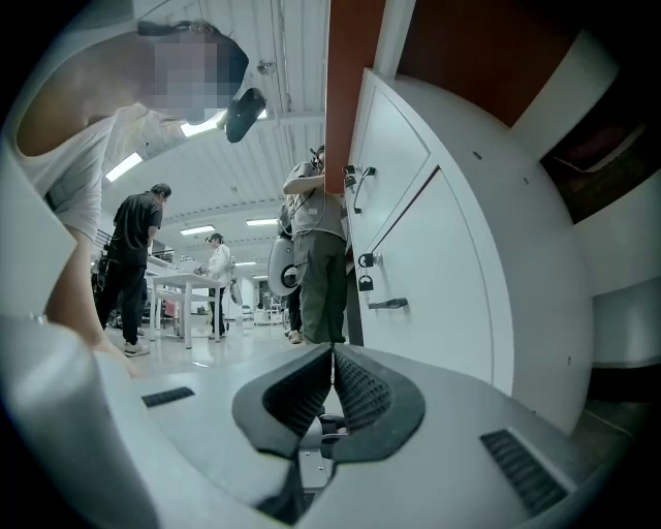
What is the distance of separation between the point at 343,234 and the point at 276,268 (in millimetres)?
536

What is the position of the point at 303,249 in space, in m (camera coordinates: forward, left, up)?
(0.864, 0.163, 0.089)

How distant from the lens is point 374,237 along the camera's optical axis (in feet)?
0.805

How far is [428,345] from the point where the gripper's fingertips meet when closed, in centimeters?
9.4

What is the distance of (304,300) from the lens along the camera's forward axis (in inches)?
32.83

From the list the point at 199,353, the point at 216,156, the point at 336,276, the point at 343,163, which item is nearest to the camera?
the point at 343,163

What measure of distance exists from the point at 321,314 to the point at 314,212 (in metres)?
0.598

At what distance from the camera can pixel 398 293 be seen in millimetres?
176

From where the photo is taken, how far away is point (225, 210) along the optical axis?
131.18 inches

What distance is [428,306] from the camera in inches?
4.74

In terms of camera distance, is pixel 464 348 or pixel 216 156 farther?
pixel 216 156

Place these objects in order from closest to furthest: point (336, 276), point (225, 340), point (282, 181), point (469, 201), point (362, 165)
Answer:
1. point (469, 201)
2. point (362, 165)
3. point (336, 276)
4. point (225, 340)
5. point (282, 181)

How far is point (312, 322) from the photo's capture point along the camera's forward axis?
2.656ft

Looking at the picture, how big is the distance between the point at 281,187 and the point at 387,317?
360.2cm

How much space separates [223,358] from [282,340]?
39.92 inches

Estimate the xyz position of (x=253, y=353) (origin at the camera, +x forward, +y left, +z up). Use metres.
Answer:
(1.333, 0.776, -0.873)

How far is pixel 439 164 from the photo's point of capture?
88mm

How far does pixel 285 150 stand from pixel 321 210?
2223 millimetres

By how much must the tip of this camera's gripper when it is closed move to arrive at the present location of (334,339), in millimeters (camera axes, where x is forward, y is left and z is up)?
(763, -18, -381)

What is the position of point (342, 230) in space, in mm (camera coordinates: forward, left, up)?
(1002, -66, 224)

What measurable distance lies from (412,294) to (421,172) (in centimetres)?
11.4

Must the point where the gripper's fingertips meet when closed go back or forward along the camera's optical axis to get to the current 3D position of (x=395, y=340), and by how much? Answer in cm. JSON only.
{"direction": "forward", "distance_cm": 7.9}

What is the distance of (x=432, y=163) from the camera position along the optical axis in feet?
0.313

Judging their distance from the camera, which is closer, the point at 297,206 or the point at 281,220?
the point at 297,206

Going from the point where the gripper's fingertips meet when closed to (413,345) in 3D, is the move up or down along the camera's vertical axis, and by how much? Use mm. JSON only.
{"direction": "down", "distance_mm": 30}

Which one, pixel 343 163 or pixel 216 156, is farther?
pixel 216 156

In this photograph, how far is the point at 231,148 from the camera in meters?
1.989
